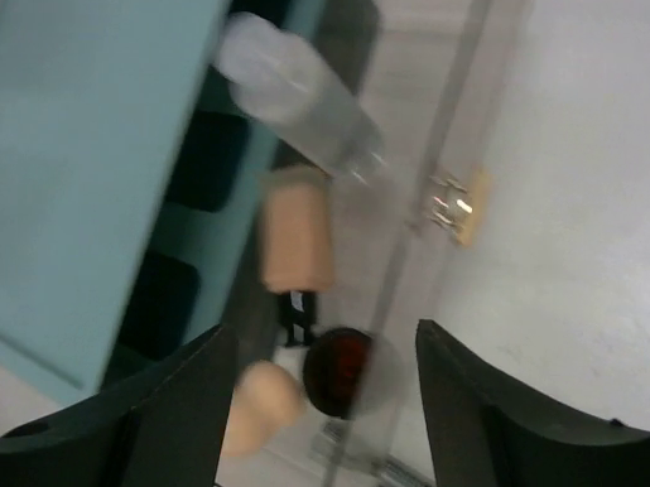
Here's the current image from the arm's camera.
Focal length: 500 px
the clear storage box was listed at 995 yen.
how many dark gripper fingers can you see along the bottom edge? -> there are two gripper fingers in view.
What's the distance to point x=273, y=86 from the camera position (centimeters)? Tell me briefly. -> Maybe 21.3 cm.
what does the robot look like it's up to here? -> it seems to be reaching down to pick up or place small items in a clear container.
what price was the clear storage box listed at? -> it was listed at 995 yen.
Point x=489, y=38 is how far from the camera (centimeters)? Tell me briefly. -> Approximately 22.1 cm.
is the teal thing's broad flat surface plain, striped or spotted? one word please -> plain
